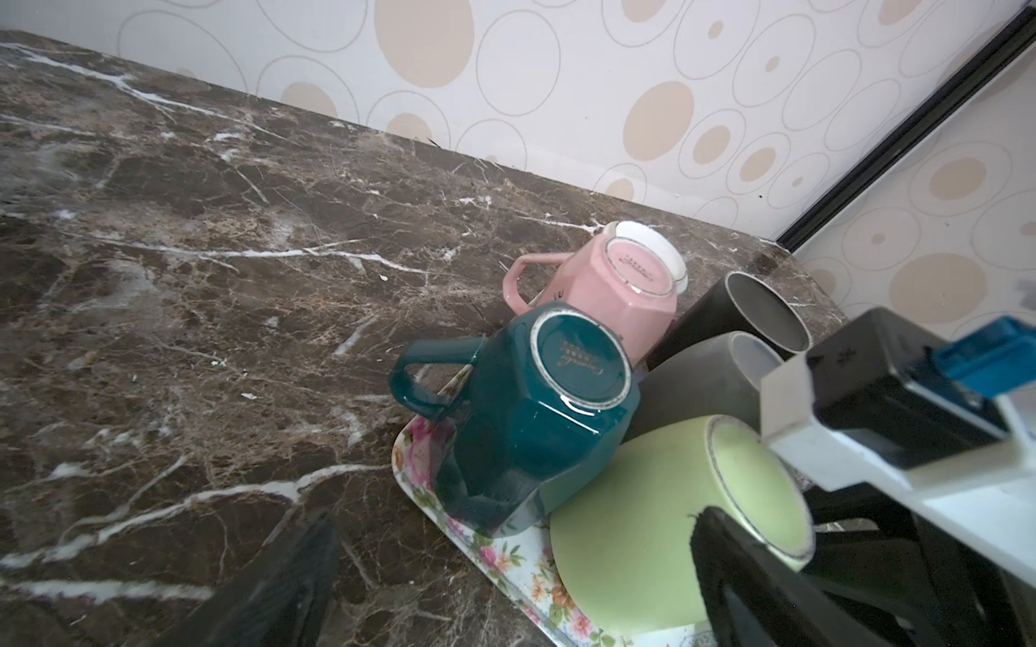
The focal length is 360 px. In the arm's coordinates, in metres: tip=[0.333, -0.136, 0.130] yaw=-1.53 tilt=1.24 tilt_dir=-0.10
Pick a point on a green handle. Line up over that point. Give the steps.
Green handle: at (404, 385)
Where the gripper would land: (416, 604)
Gap right in the picture ≈ -0.028 m
Gap up in the picture ≈ 0.091 m
Picture right, in the arm's axes = (cos(yaw), sin(yaw)) = (cos(-1.53), sin(-1.53)) = (0.041, -0.999)
Picture up, in the arm's axes = (-sin(yaw), cos(yaw)) = (0.999, 0.041)
Move = gap right * picture right + gap up * picture up = -0.028 * (0.041, -0.999) + 0.091 * (0.999, 0.041) = (0.090, 0.032) m
New position = tip + move = (0.333, -0.136) + (0.090, 0.032) = (0.423, -0.104) m
Length of the move = sqrt(0.090^2 + 0.032^2) = 0.096 m
Lined up before the move (within 0.02 m)? 0.096 >= 0.02, so no
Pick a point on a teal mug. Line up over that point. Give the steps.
Teal mug: at (548, 398)
Where the gripper would land: (416, 604)
Gap right in the picture ≈ 0.019 m
Gap up in the picture ≈ 0.046 m
Picture right, in the arm's axes = (cos(yaw), sin(yaw)) = (cos(-1.53), sin(-1.53)) = (0.041, -0.999)
Picture up, in the arm's axes = (-sin(yaw), cos(yaw)) = (0.999, 0.041)
Move = gap right * picture right + gap up * picture up = 0.019 * (0.041, -0.999) + 0.046 * (0.999, 0.041) = (0.047, -0.017) m
New position = tip + move = (0.333, -0.136) + (0.047, -0.017) = (0.380, -0.153) m
Length of the move = sqrt(0.047^2 + (-0.017)^2) = 0.050 m
Lined up before the move (within 0.02 m)? 0.050 >= 0.02, so no
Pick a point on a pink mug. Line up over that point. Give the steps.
Pink mug: at (620, 279)
Where the gripper would land: (416, 604)
Gap right in the picture ≈ 0.066 m
Gap up in the picture ≈ 0.123 m
Picture right, in the arm's axes = (cos(yaw), sin(yaw)) = (cos(-1.53), sin(-1.53)) = (0.041, -0.999)
Picture up, in the arm's axes = (-sin(yaw), cos(yaw)) = (0.999, 0.041)
Move = gap right * picture right + gap up * picture up = 0.066 * (0.041, -0.999) + 0.123 * (0.999, 0.041) = (0.126, -0.061) m
New position = tip + move = (0.333, -0.136) + (0.126, -0.061) = (0.459, -0.197) m
Length of the move = sqrt(0.126^2 + (-0.061)^2) = 0.140 m
Lined up before the move (within 0.02 m)? 0.140 >= 0.02, so no
